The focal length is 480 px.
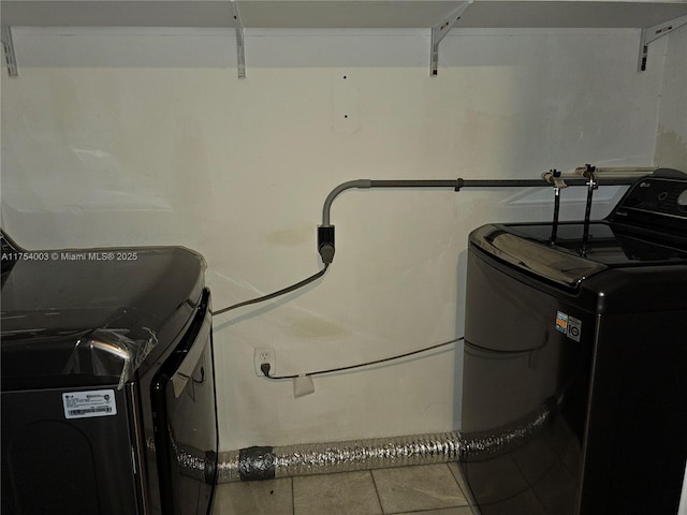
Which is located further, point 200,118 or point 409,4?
point 200,118

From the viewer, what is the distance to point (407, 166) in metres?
1.60

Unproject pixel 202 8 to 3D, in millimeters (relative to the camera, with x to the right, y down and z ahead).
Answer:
(-367, -648, 1248)

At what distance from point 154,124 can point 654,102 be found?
1.66m

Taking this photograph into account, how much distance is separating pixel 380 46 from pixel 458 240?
2.27 ft

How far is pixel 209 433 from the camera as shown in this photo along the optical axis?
1.29m

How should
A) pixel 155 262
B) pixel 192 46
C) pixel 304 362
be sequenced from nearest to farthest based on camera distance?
1. pixel 155 262
2. pixel 192 46
3. pixel 304 362

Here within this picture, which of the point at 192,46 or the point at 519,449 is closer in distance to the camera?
the point at 519,449

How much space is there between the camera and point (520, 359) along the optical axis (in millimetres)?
1189

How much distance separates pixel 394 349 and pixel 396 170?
25.2 inches

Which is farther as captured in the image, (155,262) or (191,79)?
(191,79)

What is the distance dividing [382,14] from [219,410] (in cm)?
139

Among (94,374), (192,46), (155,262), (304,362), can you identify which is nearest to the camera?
(94,374)

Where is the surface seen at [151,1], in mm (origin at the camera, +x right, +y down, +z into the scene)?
(-470, -628, 1179)

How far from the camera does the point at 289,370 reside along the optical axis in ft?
5.60

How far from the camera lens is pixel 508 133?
5.29ft

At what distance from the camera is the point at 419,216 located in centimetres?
164

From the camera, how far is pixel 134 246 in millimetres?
1549

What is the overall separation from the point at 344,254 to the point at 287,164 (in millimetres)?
355

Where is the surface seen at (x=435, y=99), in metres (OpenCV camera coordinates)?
(0.30, -0.51, 1.56)

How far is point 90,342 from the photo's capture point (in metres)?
0.67

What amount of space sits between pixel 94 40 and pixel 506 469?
1.69 meters

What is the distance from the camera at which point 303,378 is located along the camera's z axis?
5.61 ft
